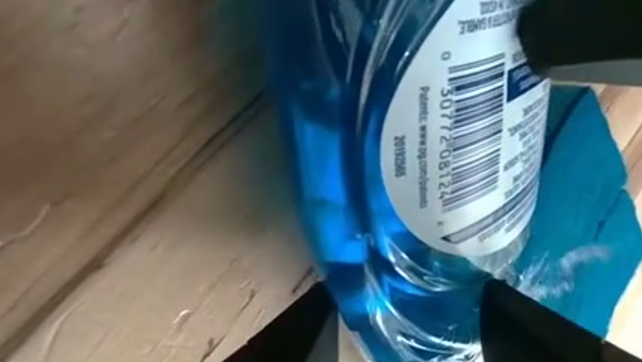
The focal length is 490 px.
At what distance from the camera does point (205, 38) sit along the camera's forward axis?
0.303 ft

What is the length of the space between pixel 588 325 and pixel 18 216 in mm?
211

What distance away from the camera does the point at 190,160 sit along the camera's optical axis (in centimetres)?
9.5

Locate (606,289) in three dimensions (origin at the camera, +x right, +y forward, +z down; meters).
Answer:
(0.129, 0.203, 0.049)

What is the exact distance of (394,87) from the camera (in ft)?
0.24

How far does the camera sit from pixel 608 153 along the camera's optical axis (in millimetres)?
175

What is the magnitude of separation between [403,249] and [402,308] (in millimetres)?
14

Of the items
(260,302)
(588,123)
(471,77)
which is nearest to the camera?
(471,77)

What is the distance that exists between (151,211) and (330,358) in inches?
1.68

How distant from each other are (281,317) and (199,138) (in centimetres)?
3.7

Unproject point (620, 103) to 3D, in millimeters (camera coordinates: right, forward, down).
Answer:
(135, 208, -35)

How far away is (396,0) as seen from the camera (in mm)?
68

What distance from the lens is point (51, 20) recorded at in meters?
0.08

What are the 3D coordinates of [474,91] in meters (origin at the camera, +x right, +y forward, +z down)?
(0.024, 0.075, -0.014)

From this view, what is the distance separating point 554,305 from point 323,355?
12.8cm

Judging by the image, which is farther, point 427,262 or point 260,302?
point 260,302

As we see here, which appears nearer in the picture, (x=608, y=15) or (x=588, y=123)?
(x=608, y=15)

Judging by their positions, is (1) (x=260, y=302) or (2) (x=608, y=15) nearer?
(2) (x=608, y=15)

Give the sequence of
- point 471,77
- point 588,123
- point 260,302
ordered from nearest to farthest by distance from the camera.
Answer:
point 471,77 < point 260,302 < point 588,123

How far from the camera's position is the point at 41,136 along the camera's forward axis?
3.14 inches

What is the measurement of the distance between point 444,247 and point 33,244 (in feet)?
0.23

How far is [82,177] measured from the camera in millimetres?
84

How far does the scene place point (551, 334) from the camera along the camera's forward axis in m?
0.07
